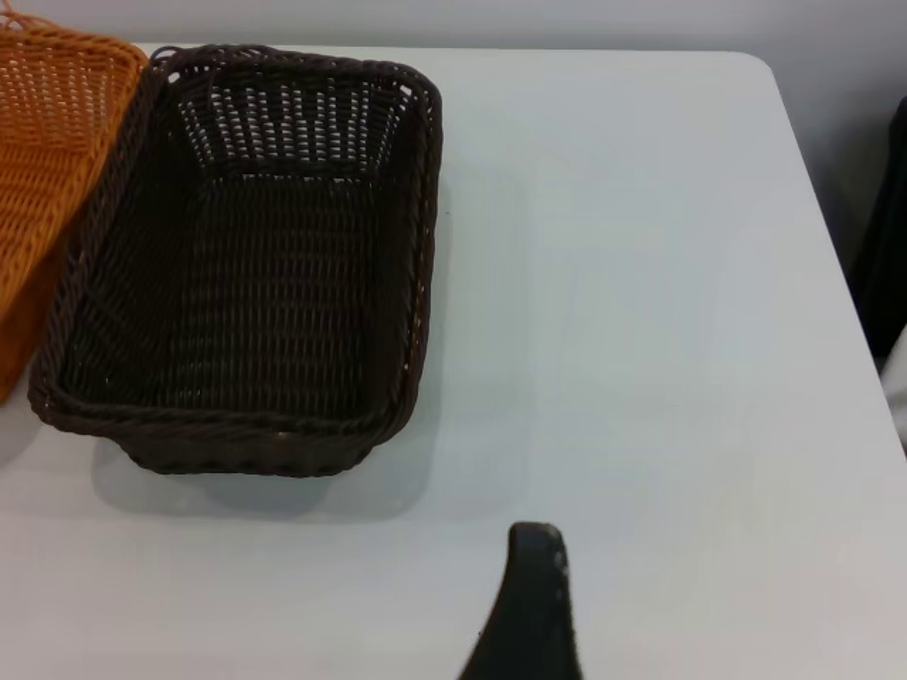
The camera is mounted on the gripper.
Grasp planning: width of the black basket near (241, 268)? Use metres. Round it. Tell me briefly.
The black basket near (241, 268) is approximately 0.21 metres in width.
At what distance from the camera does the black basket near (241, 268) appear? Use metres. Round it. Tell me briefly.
The black basket near (241, 268) sits 0.61 metres from the camera.
